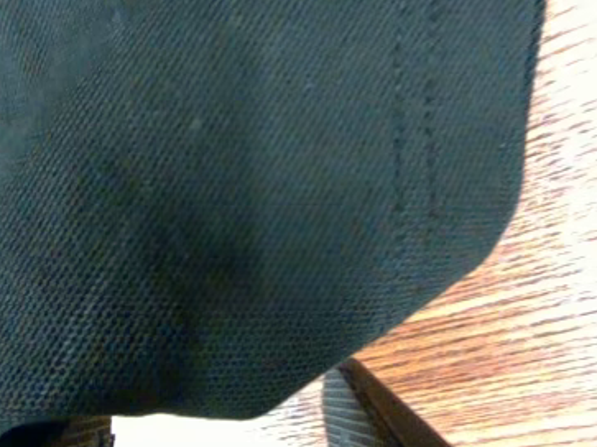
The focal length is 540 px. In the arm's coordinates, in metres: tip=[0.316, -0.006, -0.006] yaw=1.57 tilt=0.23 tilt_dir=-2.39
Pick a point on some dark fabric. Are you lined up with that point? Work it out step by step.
Dark fabric: pixel (115, 120)
Where the gripper would land: (234, 359)
Gap right in the picture ~ -0.015 m
Gap up in the picture ~ 0.048 m
Picture right, in the arm's axes = (cos(yaw), sin(yaw)) = (cos(1.57), sin(1.57)) = (0.001, 1.000)
Picture up, in the arm's axes = (-sin(yaw), cos(yaw)) = (-1.000, 0.001)
Move = gap right * picture right + gap up * picture up = -0.015 * (0.001, 1.000) + 0.048 * (-1.000, 0.001) = (-0.048, -0.015) m
Target = tip + move = (0.316, -0.006) + (-0.048, -0.015) = (0.268, -0.021) m
Length of the move = sqrt((-0.048)**2 + (-0.015)**2) = 0.050 m
Lined up (within 0.02 m)? 0.050 >= 0.02, so no
